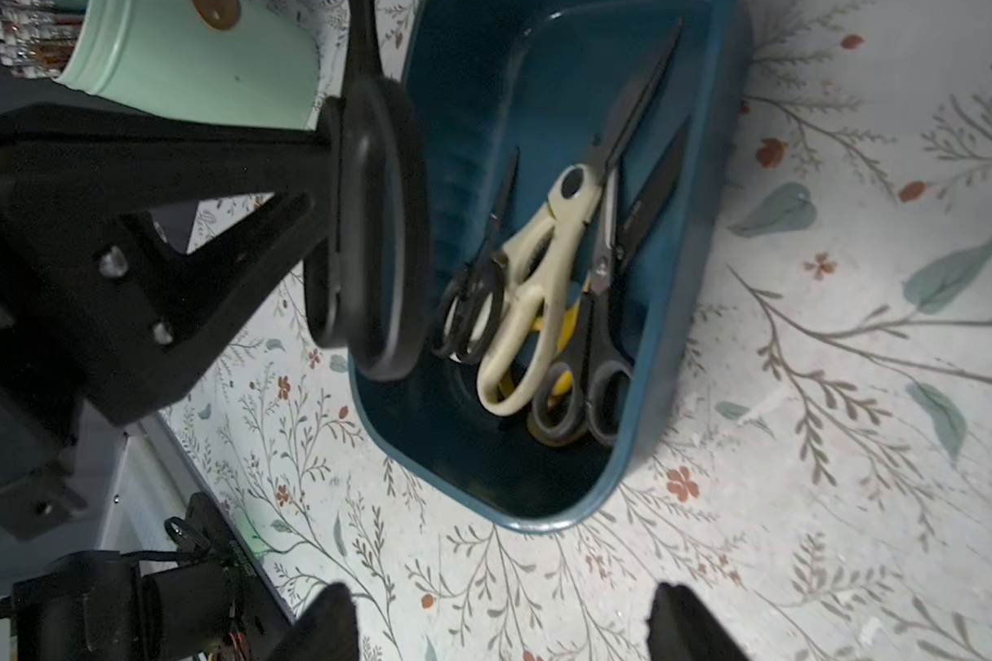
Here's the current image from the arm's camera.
Input: If this photo were rotated 90 degrees counterclockwise, would the cream-white scissors at x=553, y=232 end up above or below the green cup at x=184, y=52?
Output: above
Input: Which direction, right or left, in the image should the cream-white scissors at x=553, y=232 be carried to place it onto the green cup at x=184, y=52?
Output: left
